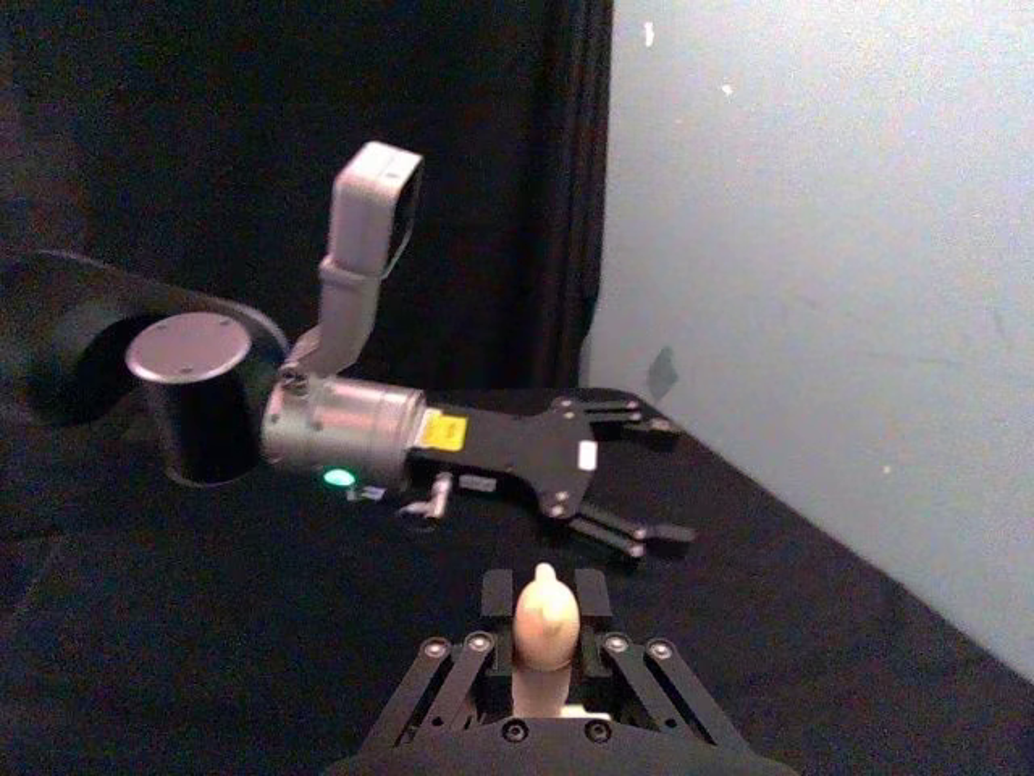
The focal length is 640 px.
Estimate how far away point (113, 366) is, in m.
0.360
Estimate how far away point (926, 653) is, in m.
0.401
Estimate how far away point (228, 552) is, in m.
0.468
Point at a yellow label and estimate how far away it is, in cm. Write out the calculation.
Location: (445, 430)
Opposite edges: (423, 427), (464, 436)
Apparent size = sqrt((464 - 423)^2 + (436 - 427)^2) = 42 px
Actual size: about 2.3 cm
Depth = focal length * actual size / apparent size = 640 * 2.3 / 42 = 35.0 cm
